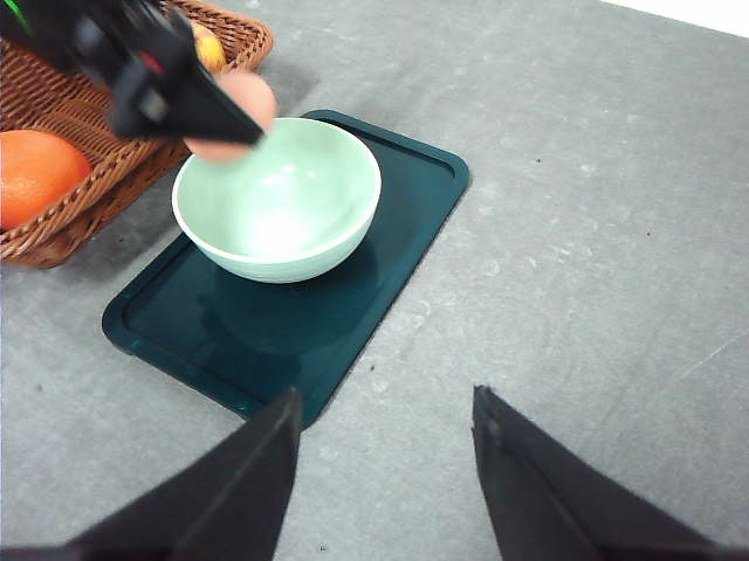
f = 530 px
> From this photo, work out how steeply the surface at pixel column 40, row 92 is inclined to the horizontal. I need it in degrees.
80
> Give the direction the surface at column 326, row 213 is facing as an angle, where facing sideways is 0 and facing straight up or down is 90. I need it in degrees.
56
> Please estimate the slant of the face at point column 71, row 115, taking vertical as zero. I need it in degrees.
88
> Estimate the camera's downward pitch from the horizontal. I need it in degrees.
55
